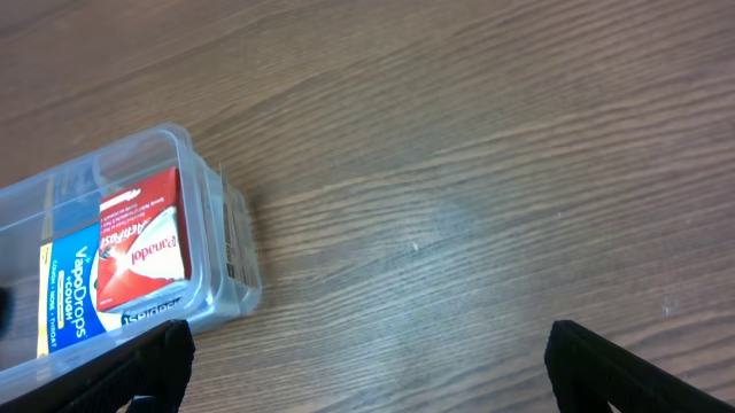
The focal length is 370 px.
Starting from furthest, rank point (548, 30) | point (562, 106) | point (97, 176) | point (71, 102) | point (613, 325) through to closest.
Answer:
point (71, 102)
point (548, 30)
point (562, 106)
point (97, 176)
point (613, 325)

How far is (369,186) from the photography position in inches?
12.42

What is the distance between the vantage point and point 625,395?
6.6cm

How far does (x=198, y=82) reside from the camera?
0.400 m

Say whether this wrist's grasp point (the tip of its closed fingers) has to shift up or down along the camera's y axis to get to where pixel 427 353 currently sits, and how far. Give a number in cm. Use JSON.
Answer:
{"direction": "down", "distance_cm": 7.1}

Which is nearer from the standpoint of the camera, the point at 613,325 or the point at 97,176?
the point at 613,325

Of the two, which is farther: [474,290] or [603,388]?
[474,290]

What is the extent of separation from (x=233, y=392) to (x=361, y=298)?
121 mm

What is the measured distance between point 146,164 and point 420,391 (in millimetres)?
259

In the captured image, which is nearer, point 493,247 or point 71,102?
point 493,247

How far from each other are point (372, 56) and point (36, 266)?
387 millimetres

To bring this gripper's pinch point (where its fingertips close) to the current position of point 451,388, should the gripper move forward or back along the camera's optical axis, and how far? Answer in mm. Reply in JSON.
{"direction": "forward", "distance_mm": 158}

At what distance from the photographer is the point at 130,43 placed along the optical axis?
44.6cm

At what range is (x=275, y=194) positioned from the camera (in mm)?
332

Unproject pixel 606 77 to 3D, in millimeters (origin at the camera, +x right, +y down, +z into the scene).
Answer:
(199, -105, 302)

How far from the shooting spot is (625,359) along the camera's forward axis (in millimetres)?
69

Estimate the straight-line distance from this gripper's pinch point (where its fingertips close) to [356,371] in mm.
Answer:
195

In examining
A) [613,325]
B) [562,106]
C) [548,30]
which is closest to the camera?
[613,325]

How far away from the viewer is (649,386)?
0.199 ft

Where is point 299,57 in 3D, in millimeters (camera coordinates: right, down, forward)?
(-66, -150, 380)

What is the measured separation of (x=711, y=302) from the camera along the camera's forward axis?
0.780 ft

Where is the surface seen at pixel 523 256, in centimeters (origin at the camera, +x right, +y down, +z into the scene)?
(11.6, 3.8, 27.1)

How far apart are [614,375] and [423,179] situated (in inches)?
9.65

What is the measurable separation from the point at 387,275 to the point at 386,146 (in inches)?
4.42

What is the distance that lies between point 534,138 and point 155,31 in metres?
0.441

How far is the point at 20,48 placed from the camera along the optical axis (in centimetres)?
49.1

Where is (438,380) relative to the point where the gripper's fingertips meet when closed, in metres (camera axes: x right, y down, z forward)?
(0.051, 0.086, 0.162)
